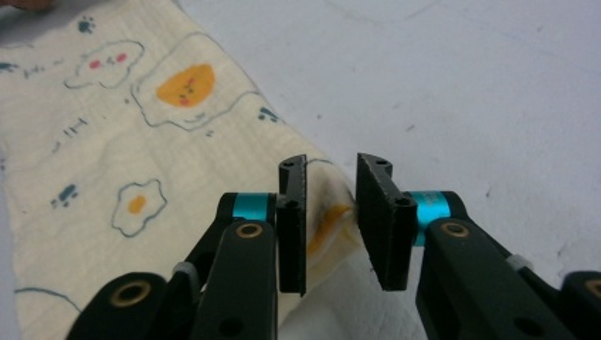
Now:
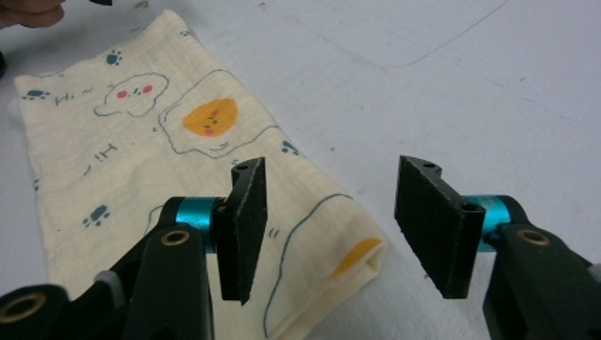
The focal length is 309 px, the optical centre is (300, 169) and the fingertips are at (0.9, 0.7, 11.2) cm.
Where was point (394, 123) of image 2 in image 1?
[389, 86]
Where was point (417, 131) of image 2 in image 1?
[415, 93]
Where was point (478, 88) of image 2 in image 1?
[487, 42]
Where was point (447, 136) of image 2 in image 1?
[449, 98]
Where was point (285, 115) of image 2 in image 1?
[268, 80]
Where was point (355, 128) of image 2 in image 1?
[344, 92]
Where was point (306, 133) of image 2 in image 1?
[291, 100]
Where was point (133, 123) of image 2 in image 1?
[105, 95]
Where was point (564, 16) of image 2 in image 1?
out of view
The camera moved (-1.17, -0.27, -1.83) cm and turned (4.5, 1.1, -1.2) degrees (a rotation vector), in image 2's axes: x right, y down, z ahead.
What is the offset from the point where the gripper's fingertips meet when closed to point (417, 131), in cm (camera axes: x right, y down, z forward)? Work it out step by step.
Same point in image 1: (415, 93)
Lens distortion: small, but the point shifts too little to triangulate reliably
Depth by eye ≈ 17.1 cm
Right of the camera = (x - centre x) × depth / focal length = (417 - 300) × 17.1 / 309 = 6.5 cm
Down from the camera = (y - centre y) × depth / focal length = (131 - 169) × 17.1 / 309 = -2.1 cm
From the fingertips = (right, down, depth) - fingertips = (6.5, -2.1, 17.1) - (0.9, 0.7, 11.2) = (5.6, -2.8, 5.9) cm
Between the fingers? no
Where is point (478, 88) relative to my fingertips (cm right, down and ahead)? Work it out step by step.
Same point in image 1: (487, 42)
Lens distortion: small
Without the rotation = (487, 42) rotated by (-4.5, -1.1, 1.2) degrees = (476, 74)
Disparity in y = 74 - 88 = -14 px
Pixels from centre = 74 - 169 = -95 px
Depth = (focal length × move down - pixels from centre × move ahead) / disparity = (309 × (-0.27) - (-95) × (-1.83)) / (-14) = (-83.43 - 173.85) / (-14) = -257.28 / (-14) = 18.4 cm
Right of the camera = (x - centre x) × depth / focal length = (478 - 300) × 18.4 / 309 = 10.6 cm
Down from the camera = (y - centre y) × depth / focal length = (88 - 169) × 18.4 / 309 = -4.8 cm
From the fingertips = (right, down, depth) - fingertips = (10.6, -4.8, 18.4) - (0.9, 0.7, 11.2) = (9.7, -5.5, 7.2) cm
Between the fingers? no
